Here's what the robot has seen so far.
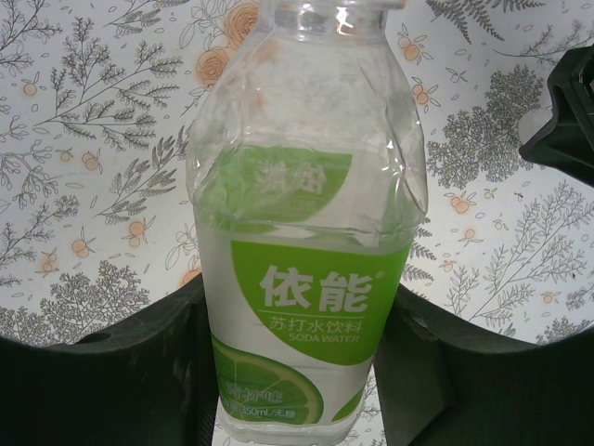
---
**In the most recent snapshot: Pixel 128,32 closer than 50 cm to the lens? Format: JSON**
{"result": true}

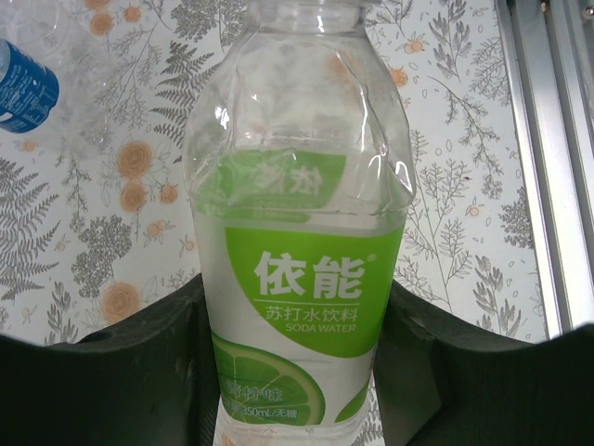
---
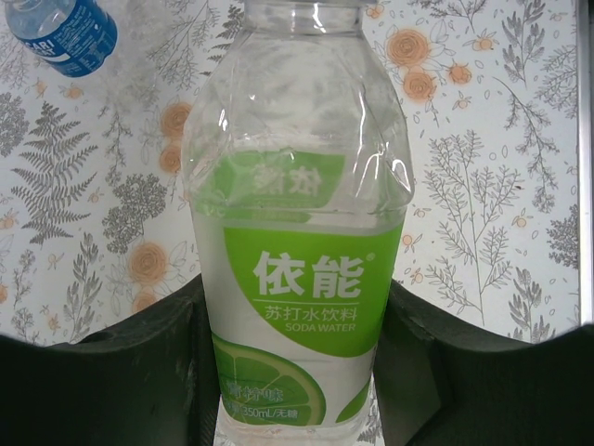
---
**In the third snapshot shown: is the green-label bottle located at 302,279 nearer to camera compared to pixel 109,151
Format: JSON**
{"result": true}

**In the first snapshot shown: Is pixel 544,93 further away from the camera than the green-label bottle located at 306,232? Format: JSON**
{"result": true}

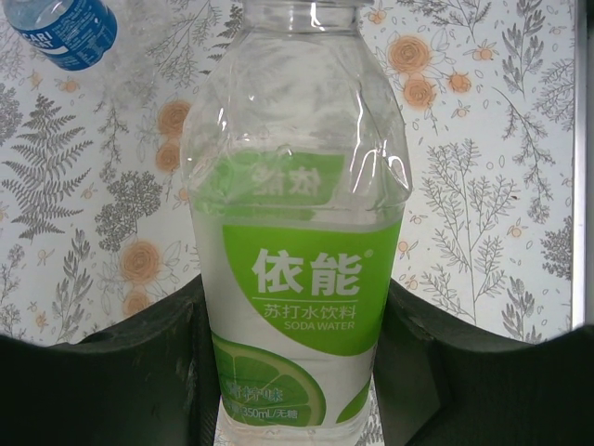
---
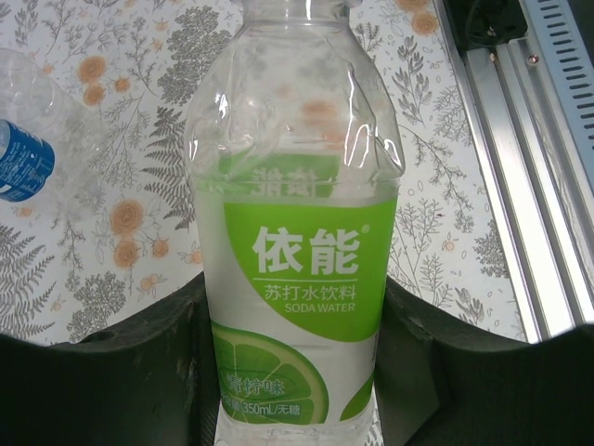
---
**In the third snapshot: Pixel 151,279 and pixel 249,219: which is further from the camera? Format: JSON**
{"result": "pixel 151,279"}

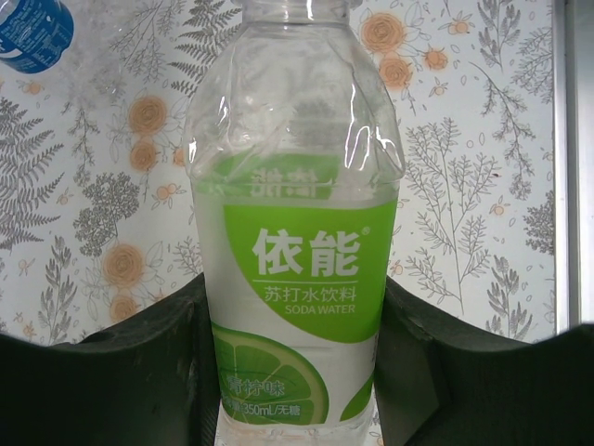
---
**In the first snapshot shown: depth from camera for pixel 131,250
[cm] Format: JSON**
{"result_cm": 29.1}

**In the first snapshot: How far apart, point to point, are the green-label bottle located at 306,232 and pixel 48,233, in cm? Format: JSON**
{"result_cm": 28.2}

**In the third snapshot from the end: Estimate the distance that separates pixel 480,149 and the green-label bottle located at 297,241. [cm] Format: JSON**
{"result_cm": 30.3}

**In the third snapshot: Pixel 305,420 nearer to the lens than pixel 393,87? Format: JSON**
{"result": true}

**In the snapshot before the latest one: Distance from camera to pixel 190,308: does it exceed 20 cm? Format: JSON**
{"result": false}

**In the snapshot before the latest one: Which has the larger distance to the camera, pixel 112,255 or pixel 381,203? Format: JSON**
{"result": "pixel 112,255"}

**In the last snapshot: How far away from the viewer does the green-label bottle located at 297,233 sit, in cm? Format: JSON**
{"result_cm": 8.6}

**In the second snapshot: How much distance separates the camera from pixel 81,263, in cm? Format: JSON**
{"result_cm": 36.6}

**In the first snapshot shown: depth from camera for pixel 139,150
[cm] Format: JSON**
{"result_cm": 28.4}

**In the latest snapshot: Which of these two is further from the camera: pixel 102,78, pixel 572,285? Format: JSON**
{"result": "pixel 102,78"}

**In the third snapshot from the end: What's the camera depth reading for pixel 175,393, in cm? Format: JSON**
{"result_cm": 8.3}

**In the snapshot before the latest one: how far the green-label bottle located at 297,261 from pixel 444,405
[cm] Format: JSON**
{"result_cm": 4.2}

